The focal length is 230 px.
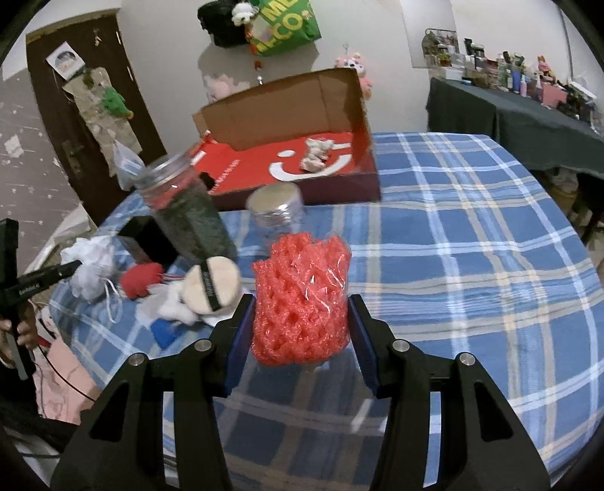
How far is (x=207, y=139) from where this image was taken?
475mm

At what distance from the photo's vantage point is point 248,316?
0.323ft

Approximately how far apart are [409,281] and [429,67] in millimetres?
1283

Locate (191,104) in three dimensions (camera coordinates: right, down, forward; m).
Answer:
(-0.713, -0.896, 1.228)

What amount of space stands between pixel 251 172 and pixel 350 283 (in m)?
0.291

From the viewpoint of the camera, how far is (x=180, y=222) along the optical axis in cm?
18.2

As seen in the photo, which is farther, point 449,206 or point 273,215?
point 449,206

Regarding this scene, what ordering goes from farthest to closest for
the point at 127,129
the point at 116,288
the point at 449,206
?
the point at 127,129 → the point at 116,288 → the point at 449,206

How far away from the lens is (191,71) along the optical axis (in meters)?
1.053

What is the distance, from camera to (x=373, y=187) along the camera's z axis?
23.9 centimetres

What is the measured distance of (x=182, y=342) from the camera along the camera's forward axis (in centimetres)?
17.9

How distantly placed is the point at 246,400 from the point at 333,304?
0.337 ft

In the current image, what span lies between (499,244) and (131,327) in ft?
1.303

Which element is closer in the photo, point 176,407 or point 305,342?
point 176,407

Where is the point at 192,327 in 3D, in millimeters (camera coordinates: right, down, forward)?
(-100, 81, 189)

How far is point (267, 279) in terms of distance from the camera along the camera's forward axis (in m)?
0.111

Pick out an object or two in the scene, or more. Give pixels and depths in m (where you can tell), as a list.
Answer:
- round beige puff (218, 281): 0.176 m
- tall clear jar (189, 215)
- shorter clear jar (276, 208)
- red foam net (302, 295)

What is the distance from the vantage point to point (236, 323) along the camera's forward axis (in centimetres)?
9.0
